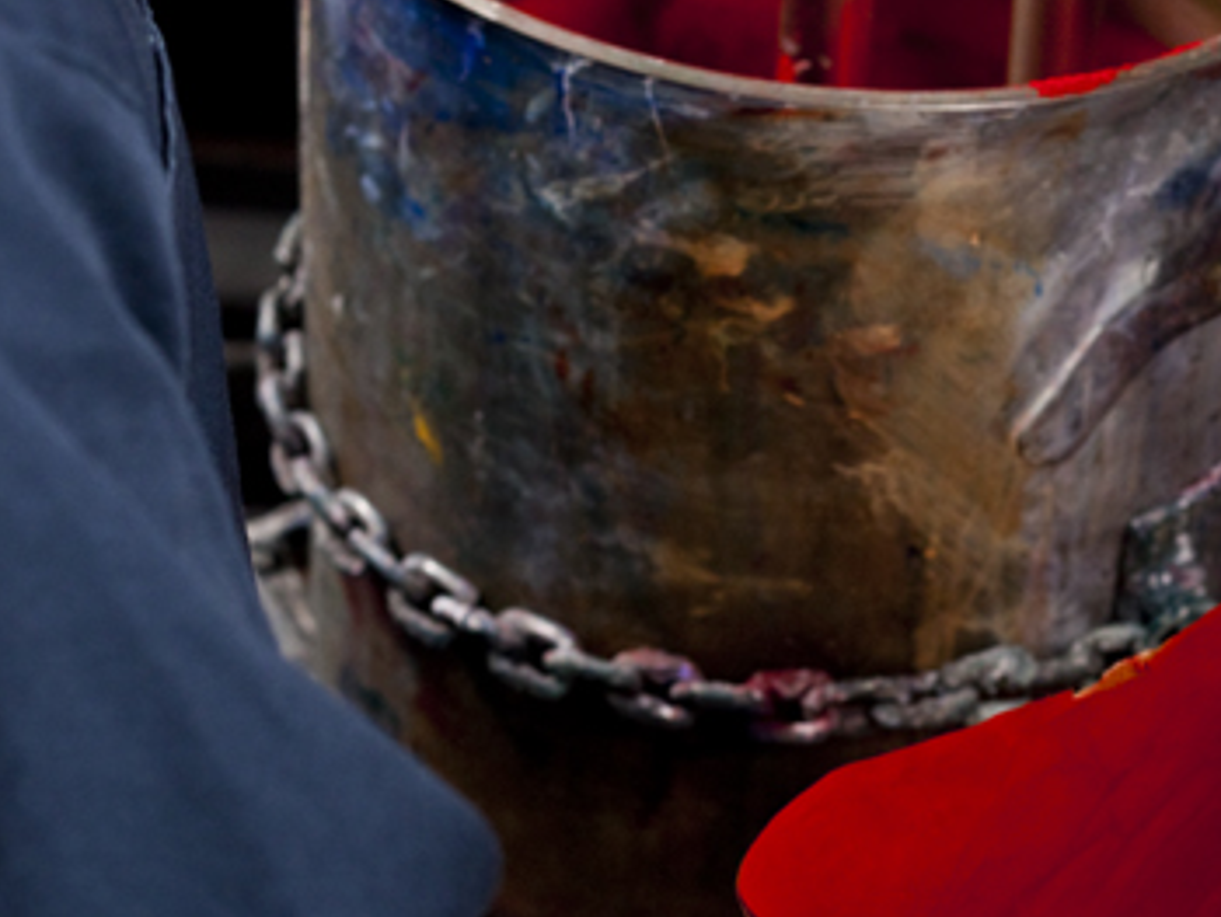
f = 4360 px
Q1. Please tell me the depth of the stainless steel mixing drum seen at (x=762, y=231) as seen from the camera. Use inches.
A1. 54.0 in

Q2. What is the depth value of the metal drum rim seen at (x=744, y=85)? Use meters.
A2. 1.346 m

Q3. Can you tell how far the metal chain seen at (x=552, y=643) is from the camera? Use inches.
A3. 58.5 in

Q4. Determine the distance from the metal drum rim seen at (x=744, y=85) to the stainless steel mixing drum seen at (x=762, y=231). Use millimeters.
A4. 51 mm

